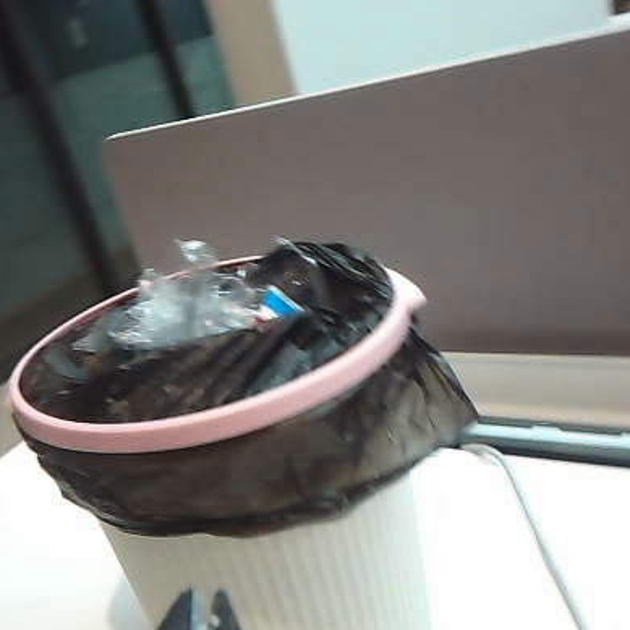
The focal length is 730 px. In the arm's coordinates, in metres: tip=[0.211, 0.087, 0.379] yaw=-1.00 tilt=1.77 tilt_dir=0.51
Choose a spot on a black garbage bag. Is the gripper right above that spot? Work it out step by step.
Black garbage bag: at (295, 472)
Where the gripper would land: below the image
Gap right in the image ~ -0.020 m
Gap up in the image ~ 0.249 m
Image right, in the arm's axes = (cos(yaw), sin(yaw)) = (cos(-1.00), sin(-1.00)) = (0.540, -0.841)
Image up, in the arm's axes = (-sin(yaw), cos(yaw)) = (0.841, 0.540)
Move = gap right * image right + gap up * image up = -0.020 * (0.540, -0.841) + 0.249 * (0.841, 0.540) = (0.199, 0.151) m
Goal = tip + move = (0.211, 0.087) + (0.199, 0.151) = (0.410, 0.238) m
Distance to move = sqrt(0.199**2 + 0.151**2) = 0.250 m
Lined up (within 0.02 m)? 0.250 >= 0.02, so no
